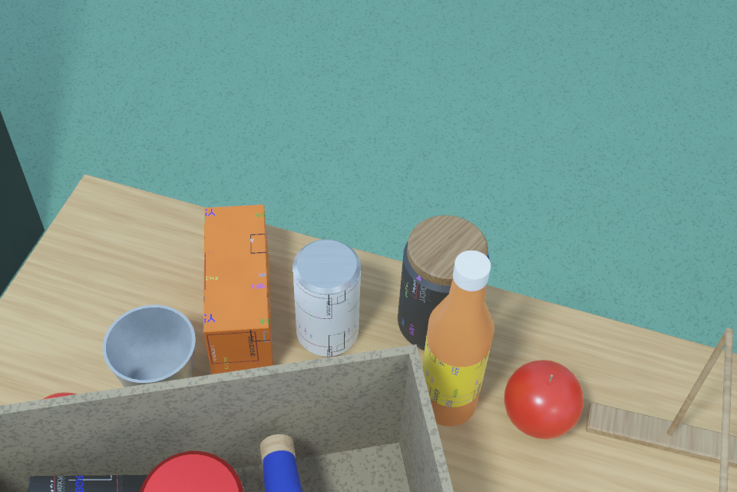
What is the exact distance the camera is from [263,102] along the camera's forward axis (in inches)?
95.08

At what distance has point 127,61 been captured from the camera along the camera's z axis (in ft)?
8.175

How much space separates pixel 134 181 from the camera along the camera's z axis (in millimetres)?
2250

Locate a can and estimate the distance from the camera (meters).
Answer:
(327, 297), 0.944 meters

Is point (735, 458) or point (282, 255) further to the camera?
point (282, 255)

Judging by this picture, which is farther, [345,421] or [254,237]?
[254,237]

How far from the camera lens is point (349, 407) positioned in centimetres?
89.7

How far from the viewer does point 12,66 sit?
246.8 centimetres

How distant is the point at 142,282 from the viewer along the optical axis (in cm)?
108.6

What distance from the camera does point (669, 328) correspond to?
204.5cm

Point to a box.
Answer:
(236, 289)

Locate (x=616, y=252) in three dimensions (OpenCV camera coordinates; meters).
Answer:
(0.543, 0.014, 2.163)

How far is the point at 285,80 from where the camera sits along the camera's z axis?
2.465 m

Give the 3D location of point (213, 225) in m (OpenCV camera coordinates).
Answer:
(-0.161, -0.021, 1.024)

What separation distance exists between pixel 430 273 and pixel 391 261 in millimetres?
179

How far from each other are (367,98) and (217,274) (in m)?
1.506

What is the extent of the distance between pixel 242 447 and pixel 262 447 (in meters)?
0.051

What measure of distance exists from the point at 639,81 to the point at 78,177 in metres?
1.389

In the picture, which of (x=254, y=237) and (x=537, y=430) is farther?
(x=254, y=237)
